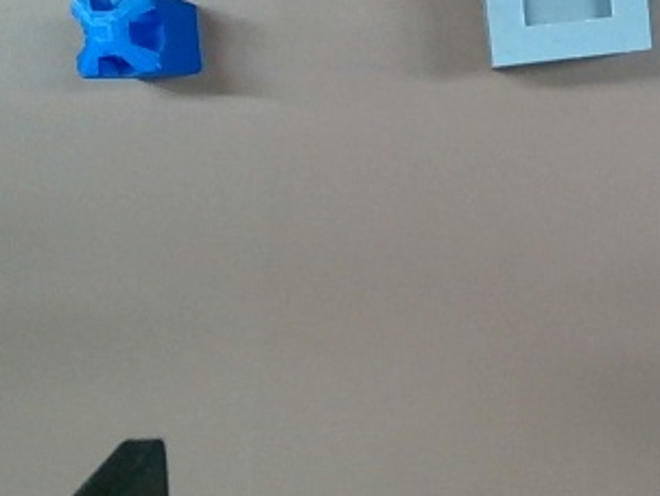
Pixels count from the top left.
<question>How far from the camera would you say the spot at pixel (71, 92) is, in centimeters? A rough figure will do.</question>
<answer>approx. 57 centimeters</answer>
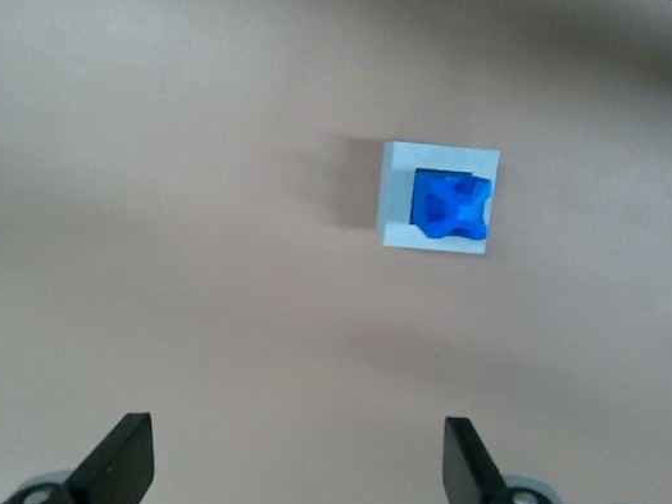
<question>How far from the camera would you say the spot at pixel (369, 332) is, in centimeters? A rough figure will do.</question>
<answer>approx. 53 centimeters</answer>
